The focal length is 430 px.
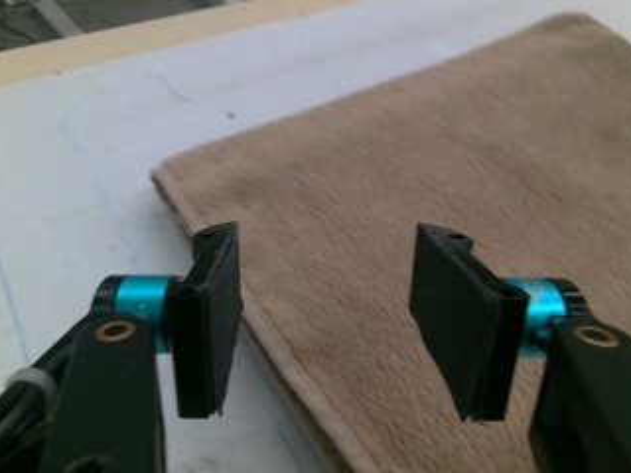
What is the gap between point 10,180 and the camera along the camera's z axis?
0.693 feet

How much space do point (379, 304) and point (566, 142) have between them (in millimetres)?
160

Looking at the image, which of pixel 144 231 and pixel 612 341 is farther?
pixel 144 231

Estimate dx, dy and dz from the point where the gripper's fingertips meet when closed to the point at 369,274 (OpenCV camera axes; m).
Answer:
(0.021, 0.009, 0.067)

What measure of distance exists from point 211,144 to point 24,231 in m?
0.10

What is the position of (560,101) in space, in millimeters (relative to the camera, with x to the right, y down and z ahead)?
(151, -83, 274)

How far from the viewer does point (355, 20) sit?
1.188 feet

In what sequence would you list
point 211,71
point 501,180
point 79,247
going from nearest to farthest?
point 79,247 < point 501,180 < point 211,71

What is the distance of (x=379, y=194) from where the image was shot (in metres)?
0.21

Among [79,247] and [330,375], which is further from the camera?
[79,247]

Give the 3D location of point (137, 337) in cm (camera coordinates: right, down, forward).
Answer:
(-2.8, 1.6, 6.5)

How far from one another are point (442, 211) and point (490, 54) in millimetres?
157

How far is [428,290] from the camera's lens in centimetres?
9.8

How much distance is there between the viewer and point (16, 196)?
20.6cm

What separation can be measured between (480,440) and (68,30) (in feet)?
5.21

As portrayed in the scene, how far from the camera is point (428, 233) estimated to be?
0.10m

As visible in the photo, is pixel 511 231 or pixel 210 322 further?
pixel 511 231

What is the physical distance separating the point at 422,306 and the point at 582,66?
288 mm

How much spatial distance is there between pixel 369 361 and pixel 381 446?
1.14 inches

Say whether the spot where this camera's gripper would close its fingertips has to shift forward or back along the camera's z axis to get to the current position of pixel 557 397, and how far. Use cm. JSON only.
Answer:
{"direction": "back", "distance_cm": 4.3}

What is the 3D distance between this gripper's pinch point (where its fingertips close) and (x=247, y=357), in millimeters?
78

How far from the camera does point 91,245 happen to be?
0.20 metres

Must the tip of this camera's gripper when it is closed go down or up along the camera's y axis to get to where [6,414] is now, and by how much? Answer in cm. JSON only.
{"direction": "down", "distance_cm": 1.8}

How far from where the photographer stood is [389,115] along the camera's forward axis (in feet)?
0.79

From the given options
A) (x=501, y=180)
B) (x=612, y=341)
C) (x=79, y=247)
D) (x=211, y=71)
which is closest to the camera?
(x=612, y=341)

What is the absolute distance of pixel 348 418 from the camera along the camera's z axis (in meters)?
0.14

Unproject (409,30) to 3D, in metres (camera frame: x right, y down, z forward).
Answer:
(0.078, -0.173, 0.363)
